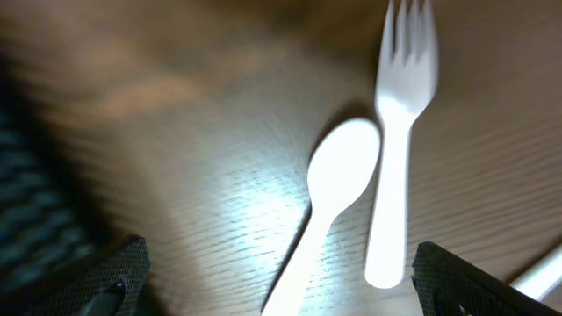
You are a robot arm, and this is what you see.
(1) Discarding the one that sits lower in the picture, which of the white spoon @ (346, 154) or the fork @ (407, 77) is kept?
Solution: the fork
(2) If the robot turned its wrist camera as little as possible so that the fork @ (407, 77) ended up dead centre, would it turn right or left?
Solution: right
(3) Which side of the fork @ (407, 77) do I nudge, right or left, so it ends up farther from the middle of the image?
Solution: left
